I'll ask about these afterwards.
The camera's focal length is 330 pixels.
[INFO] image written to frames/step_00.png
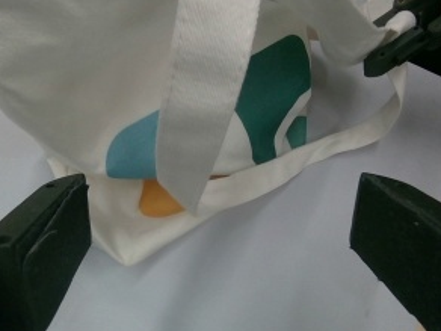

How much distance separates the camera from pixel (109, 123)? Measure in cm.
Roughly 18.2 centimetres from the viewpoint.
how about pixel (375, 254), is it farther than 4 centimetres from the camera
Yes.
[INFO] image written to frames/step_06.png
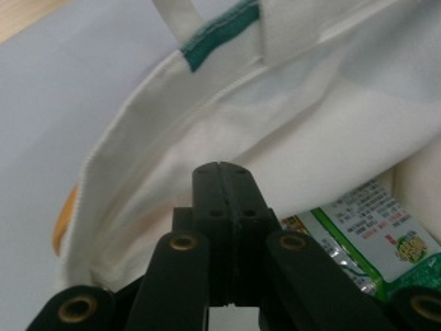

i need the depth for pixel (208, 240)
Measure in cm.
I'd estimate 7.2 centimetres.
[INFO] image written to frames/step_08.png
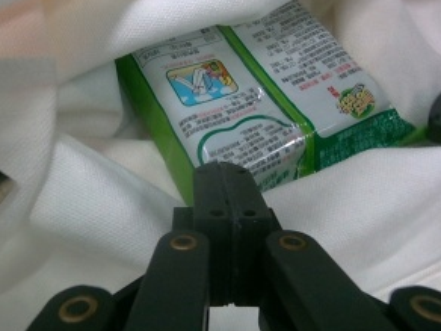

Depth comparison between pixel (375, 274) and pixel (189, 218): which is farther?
Pixel (375, 274).
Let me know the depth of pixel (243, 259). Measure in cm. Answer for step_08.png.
I'd say 7.7 centimetres.
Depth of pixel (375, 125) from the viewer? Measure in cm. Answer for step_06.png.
Its depth is about 17.4 centimetres.
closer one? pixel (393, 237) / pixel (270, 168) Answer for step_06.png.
Pretty sure it's pixel (270, 168).
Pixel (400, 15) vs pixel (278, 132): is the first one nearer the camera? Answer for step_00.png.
Yes.
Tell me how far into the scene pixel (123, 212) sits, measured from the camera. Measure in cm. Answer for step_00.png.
It's roughly 24.7 centimetres from the lens.
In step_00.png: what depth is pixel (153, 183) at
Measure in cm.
Around 26.2 centimetres.
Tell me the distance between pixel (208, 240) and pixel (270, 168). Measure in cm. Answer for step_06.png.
My estimate is 9.0 centimetres.
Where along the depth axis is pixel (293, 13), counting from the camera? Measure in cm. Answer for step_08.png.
Maybe 17.0 centimetres.
